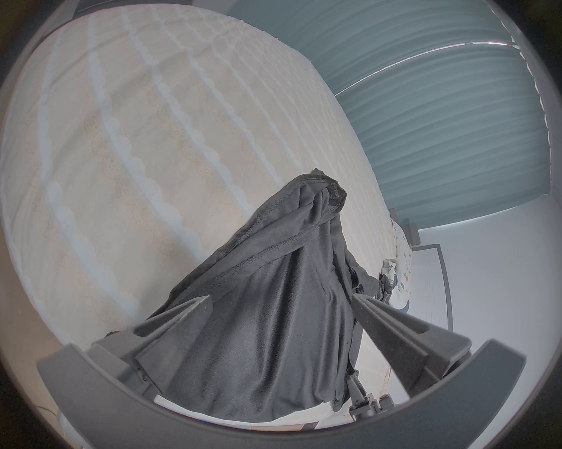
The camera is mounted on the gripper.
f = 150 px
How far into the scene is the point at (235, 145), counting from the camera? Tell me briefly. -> From the viewpoint of this photo, the point at (235, 145) is 18.0 centimeters away.
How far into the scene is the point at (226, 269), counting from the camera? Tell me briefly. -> From the viewpoint of this photo, the point at (226, 269) is 13.7 centimeters away.
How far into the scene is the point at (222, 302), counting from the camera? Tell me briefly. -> From the viewpoint of this photo, the point at (222, 302) is 12.8 centimeters away.
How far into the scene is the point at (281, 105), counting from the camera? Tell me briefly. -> From the viewpoint of this photo, the point at (281, 105) is 28.3 centimeters away.
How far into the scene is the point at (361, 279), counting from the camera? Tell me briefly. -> From the viewpoint of this photo, the point at (361, 279) is 34.8 centimeters away.
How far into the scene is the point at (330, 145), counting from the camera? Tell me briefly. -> From the viewpoint of this photo, the point at (330, 145) is 43.2 centimeters away.
